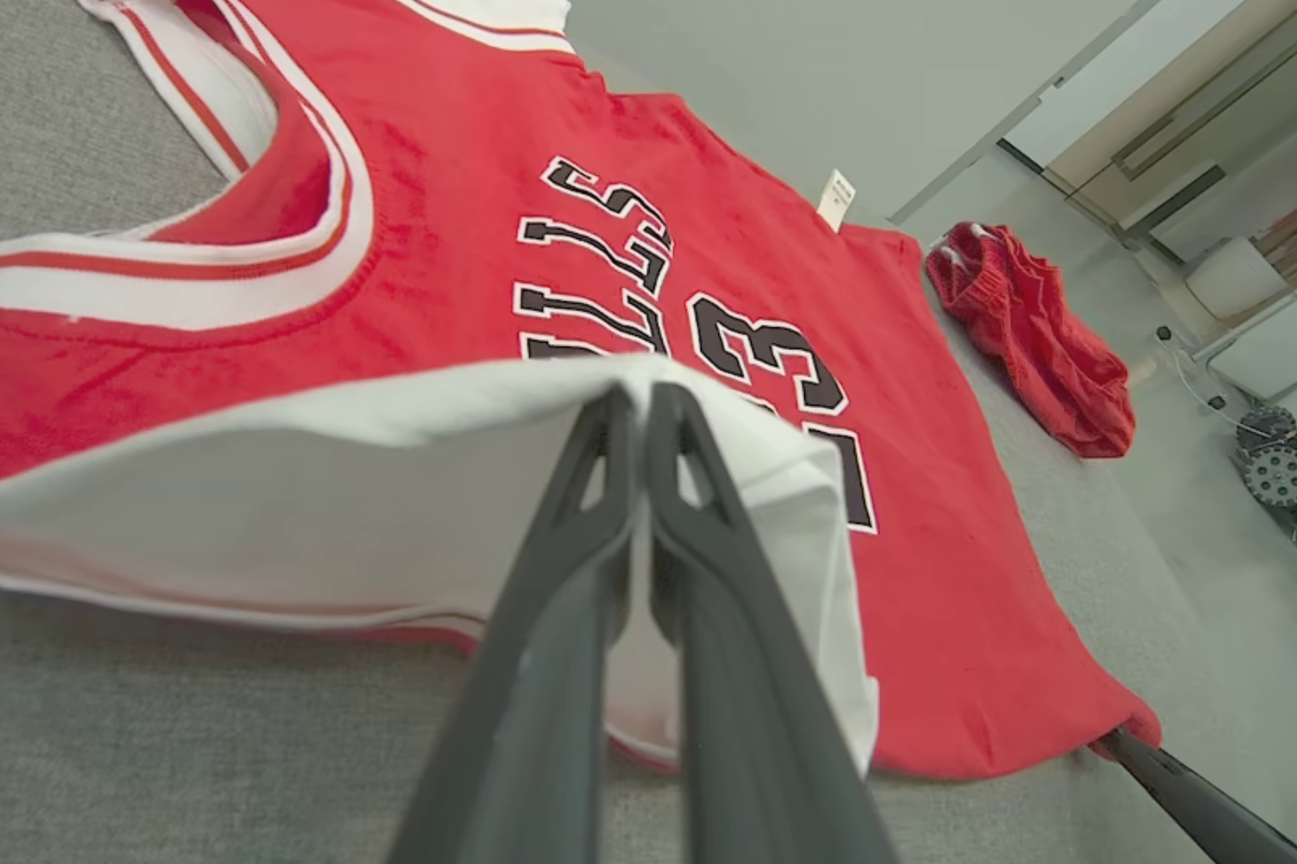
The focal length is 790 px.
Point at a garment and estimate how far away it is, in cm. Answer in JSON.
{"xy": [997, 283], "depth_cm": 47.7}
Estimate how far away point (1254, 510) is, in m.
2.45
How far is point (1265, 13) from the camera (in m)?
3.27
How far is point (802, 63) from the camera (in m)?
0.83
